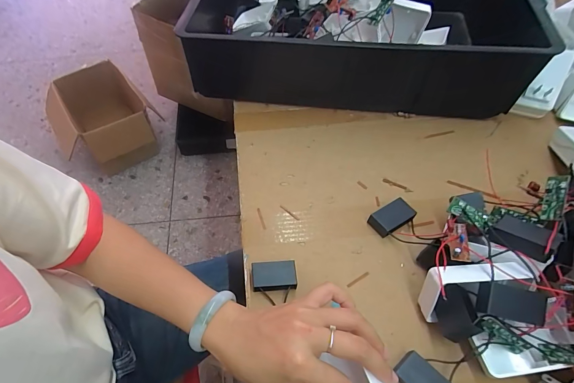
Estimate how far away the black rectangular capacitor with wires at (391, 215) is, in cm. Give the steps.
Edge pixels: (372, 229), (410, 206)
True span ≈ 5.4 cm
Apparent span = √((410 - 372)² + (229 - 206)²) = 44 px
Focal length ≈ 300 px
Depth = focal length × true span / apparent span = 300 × 5.4 / 44 = 36.8 cm
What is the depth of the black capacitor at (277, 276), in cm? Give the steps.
Edge pixels: (251, 278), (296, 274)
True span ≈ 5.1 cm
Apparent span = √((296 - 251)² + (278 - 274)²) = 45 px
Depth = focal length × true span / apparent span = 300 × 5.1 / 45 = 34.0 cm
